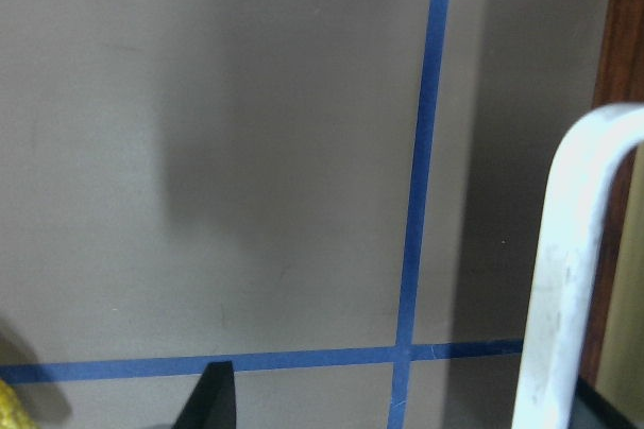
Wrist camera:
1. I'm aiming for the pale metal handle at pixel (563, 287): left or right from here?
right
